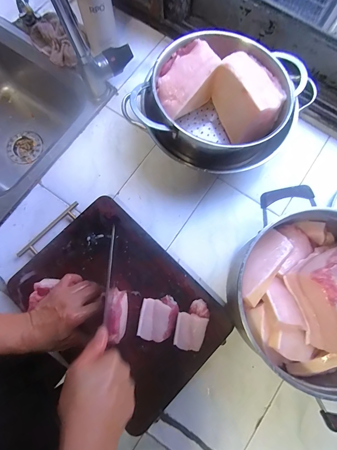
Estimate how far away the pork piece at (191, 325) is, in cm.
44.8
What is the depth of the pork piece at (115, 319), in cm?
43.7
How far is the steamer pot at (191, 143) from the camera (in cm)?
51.4
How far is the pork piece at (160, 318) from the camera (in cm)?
45.5
